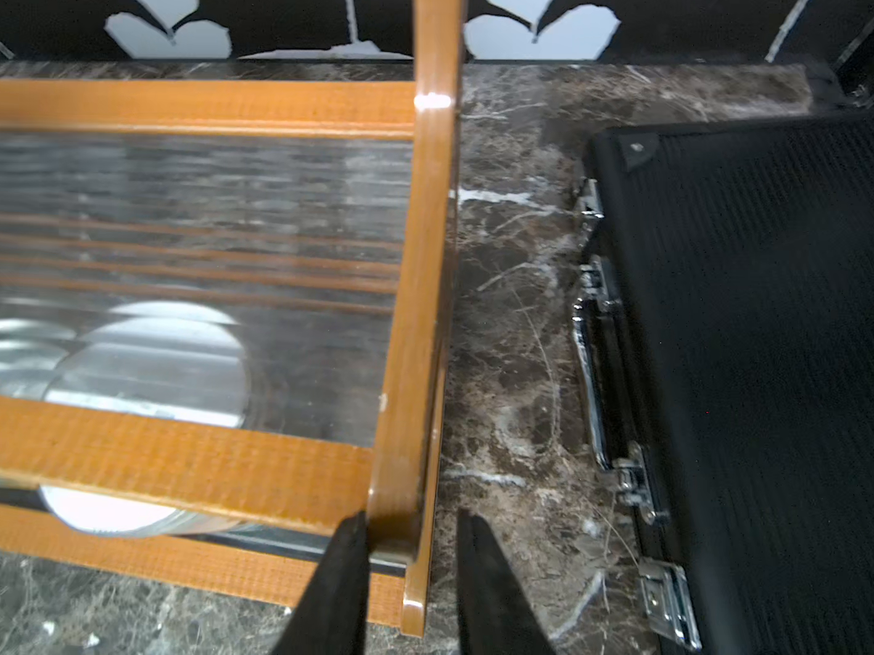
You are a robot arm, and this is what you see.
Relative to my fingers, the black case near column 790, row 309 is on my right.
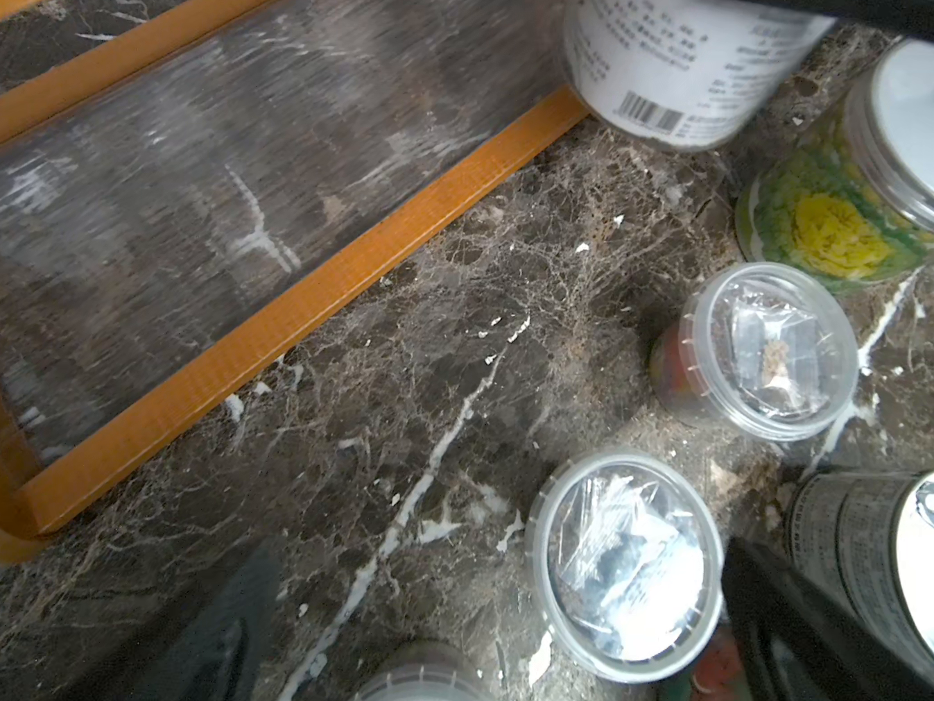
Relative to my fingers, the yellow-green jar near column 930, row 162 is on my right.
